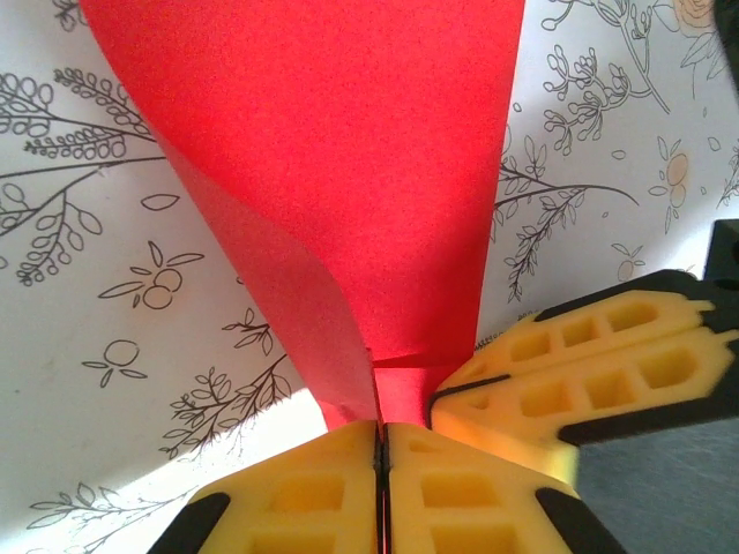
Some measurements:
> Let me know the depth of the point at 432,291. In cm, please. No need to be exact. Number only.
12
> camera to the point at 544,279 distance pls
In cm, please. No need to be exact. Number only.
14
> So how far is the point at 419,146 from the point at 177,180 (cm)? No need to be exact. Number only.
5
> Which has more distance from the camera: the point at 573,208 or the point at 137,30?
point at 573,208
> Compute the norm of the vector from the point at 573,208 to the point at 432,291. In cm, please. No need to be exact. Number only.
6
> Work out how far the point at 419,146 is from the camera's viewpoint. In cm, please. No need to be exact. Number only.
11
